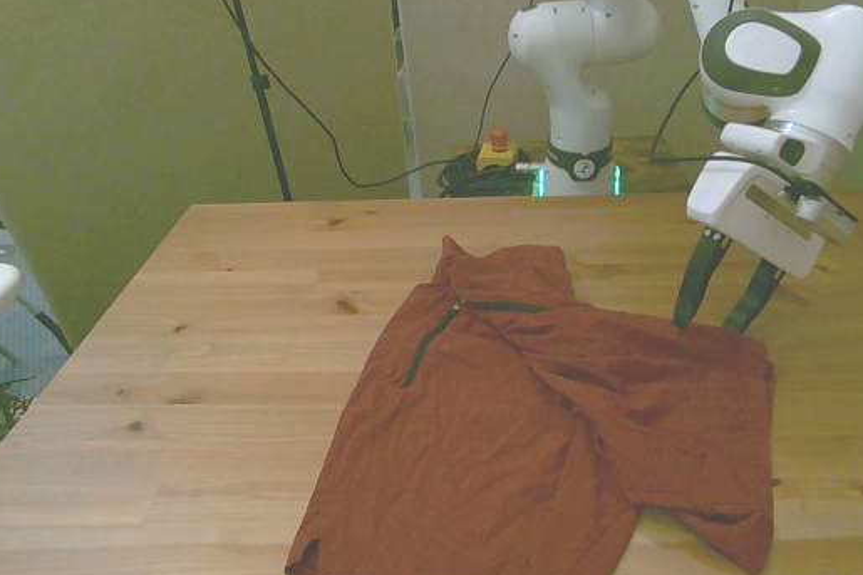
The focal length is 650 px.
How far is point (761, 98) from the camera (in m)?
0.643
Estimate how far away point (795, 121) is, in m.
0.627
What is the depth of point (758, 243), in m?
0.646
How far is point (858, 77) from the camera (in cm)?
60.9
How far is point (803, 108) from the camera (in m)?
0.627
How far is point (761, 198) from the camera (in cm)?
62.9
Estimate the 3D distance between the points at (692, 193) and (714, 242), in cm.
5.2
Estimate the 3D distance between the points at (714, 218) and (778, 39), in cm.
18.6
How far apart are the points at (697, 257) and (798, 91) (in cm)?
18.4
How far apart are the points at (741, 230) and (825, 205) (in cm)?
15.1
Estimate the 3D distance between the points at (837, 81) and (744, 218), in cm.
15.3
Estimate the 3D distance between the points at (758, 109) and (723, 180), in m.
0.132
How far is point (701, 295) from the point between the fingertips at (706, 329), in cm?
5.8
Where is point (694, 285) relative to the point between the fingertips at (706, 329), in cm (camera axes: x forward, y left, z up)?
-3.7, 2.4, 4.7
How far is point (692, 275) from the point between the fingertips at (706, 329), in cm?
7.1
